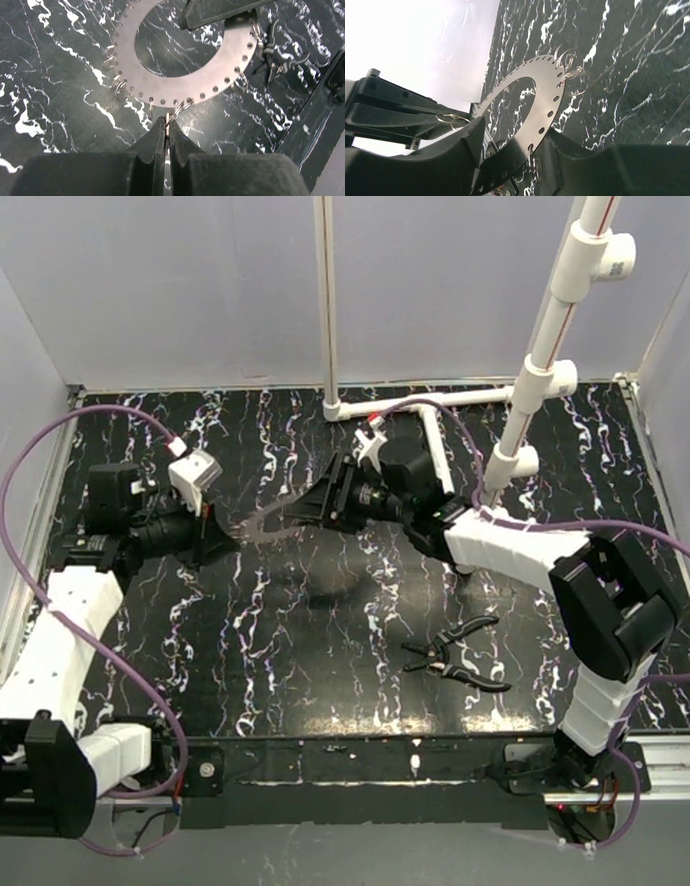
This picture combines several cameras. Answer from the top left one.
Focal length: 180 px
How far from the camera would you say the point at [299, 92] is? Roughly 41.4 cm
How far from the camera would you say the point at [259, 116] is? Roughly 37.2 cm
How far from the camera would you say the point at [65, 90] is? Roughly 27.7 cm
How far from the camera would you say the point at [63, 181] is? Roughly 3.0 cm
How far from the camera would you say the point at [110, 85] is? Roughly 29.8 cm
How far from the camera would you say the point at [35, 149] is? Roughly 25.4 cm
